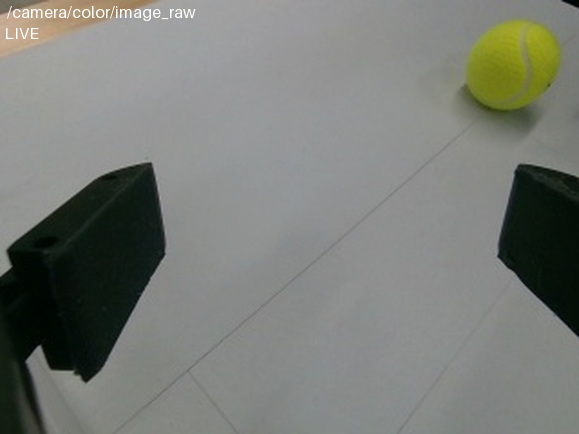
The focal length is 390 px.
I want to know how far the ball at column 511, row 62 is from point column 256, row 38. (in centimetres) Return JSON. {"result_cm": 21.4}
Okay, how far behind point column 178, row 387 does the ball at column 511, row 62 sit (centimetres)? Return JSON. {"result_cm": 8.9}
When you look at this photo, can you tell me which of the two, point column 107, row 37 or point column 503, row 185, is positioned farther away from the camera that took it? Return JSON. {"result": "point column 107, row 37"}
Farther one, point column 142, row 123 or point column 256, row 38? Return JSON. {"result": "point column 256, row 38"}
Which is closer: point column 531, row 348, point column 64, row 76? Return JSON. {"result": "point column 531, row 348"}
